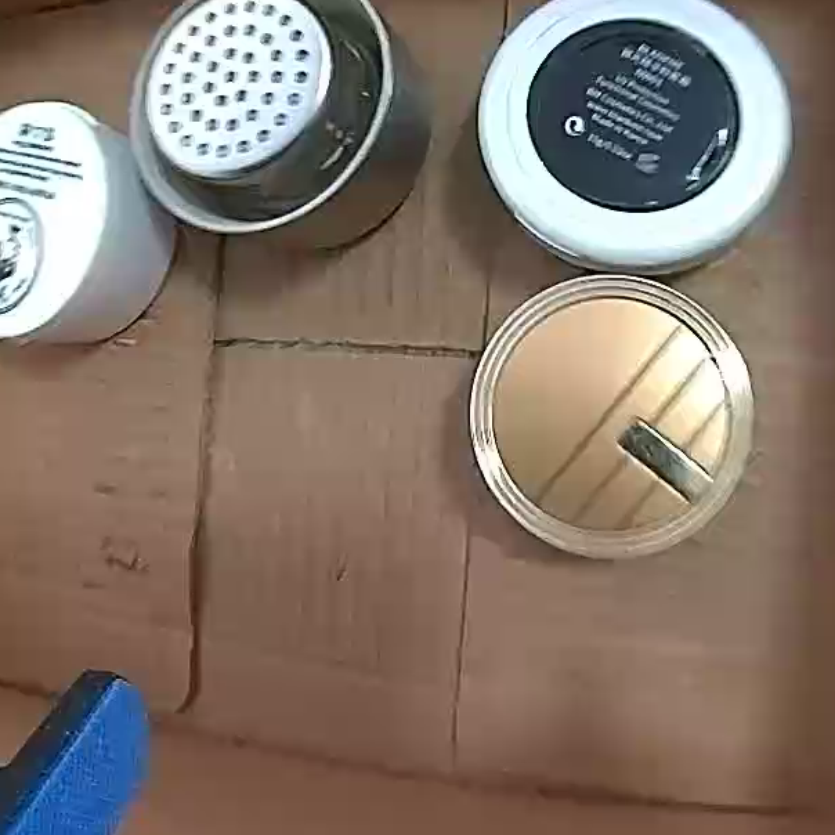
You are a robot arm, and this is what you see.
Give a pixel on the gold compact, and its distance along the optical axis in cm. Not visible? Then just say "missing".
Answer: (611, 414), 18.9 centimeters
